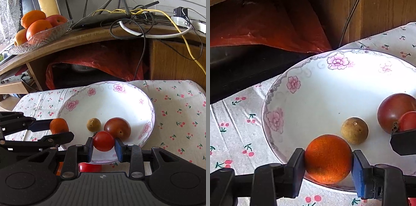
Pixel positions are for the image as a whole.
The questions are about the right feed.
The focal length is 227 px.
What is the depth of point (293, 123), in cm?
22.5
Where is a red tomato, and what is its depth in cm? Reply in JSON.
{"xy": [412, 121], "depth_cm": 16.7}
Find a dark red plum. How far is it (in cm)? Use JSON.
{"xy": [397, 111], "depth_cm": 19.5}
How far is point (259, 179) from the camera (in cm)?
8.6
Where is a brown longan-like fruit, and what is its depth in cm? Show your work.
Pixel: (354, 130)
Edges: (344, 121), (365, 140)
Size in pixels = √((365 − 344)² + (140 − 121)²) = 28 px
True size ≈ 2.6 cm
Depth = focal length × true size ÷ size in pixels = 227 × 2.6 ÷ 28 = 21.1 cm
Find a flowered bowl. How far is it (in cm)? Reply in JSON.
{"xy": [297, 85], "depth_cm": 25.4}
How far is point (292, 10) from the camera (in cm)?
44.3
